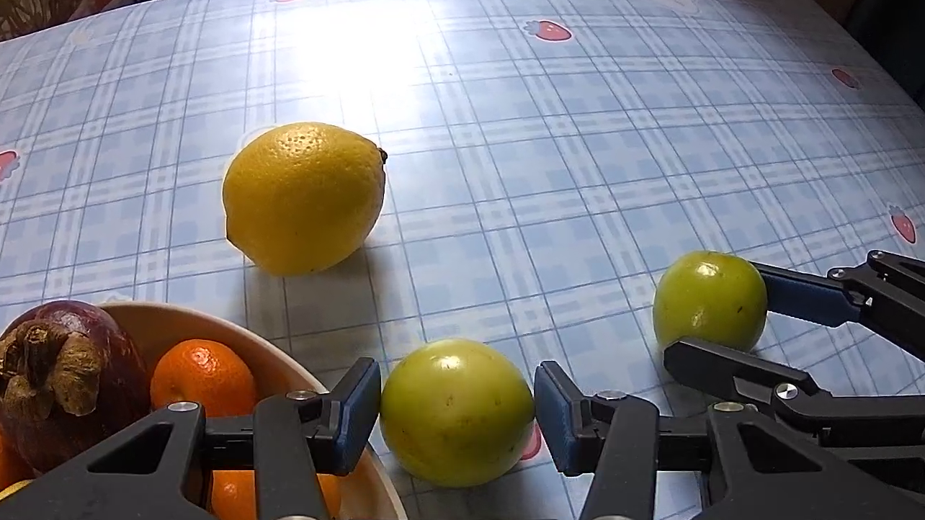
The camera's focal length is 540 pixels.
1. Which edge should a side-to-side scan start from, right or left, if the large green fruit at (455, 404) is meant to come after the lemon at (303, 193)?
left
2. In a mirror-image copy of this picture, where would the lemon at (303, 193) be relative to the large green fruit at (455, 404): left or right?
right
3. If the image is revealed gradually from the bottom up, which of the large green fruit at (455, 404) or the lemon at (303, 193) appears last?
the lemon
